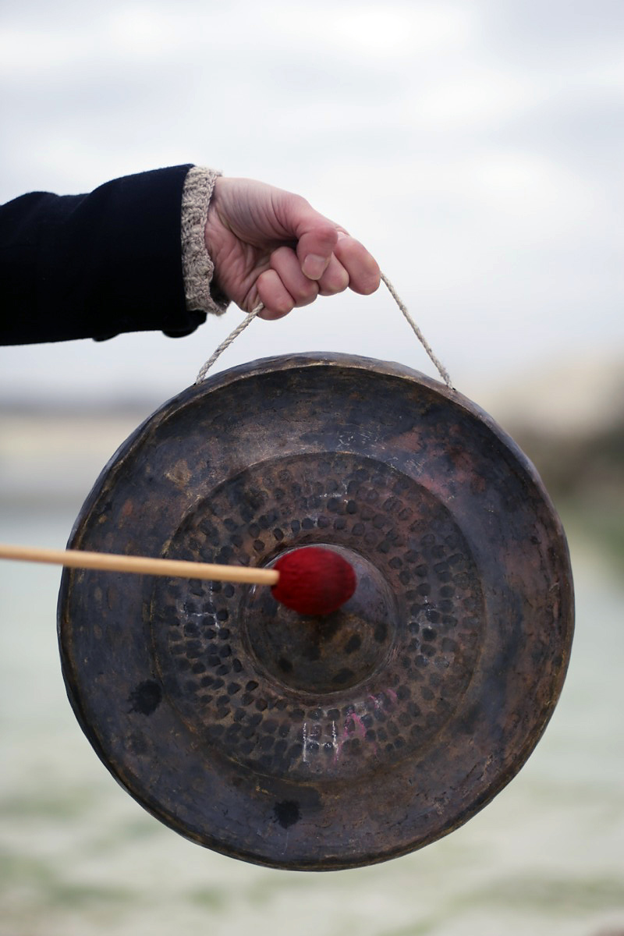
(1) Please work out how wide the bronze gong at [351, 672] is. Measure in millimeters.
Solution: 297mm
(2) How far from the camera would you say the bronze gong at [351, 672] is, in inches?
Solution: 34.9in
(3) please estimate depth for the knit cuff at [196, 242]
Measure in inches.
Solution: 36.6in
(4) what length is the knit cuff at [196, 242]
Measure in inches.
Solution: 3.4in
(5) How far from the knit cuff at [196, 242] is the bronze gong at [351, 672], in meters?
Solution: 0.269m
